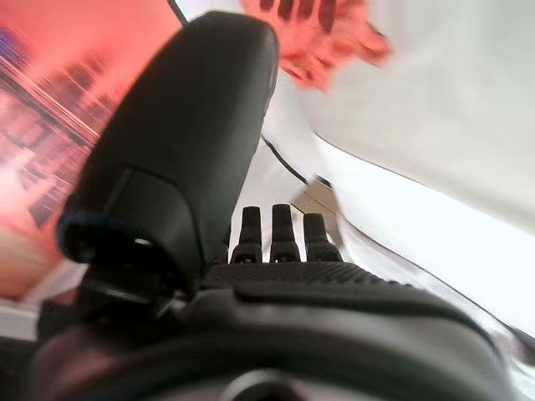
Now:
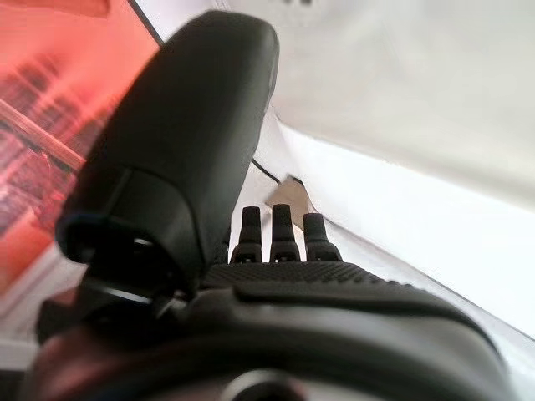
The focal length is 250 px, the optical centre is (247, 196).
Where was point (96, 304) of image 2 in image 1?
on the gripper
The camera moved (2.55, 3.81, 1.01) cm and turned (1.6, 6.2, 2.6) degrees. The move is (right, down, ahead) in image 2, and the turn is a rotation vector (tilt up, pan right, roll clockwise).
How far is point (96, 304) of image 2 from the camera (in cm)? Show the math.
Same point in image 1: it moves with the camera, so can't triangulate
Estimated depth: about 4.9 cm
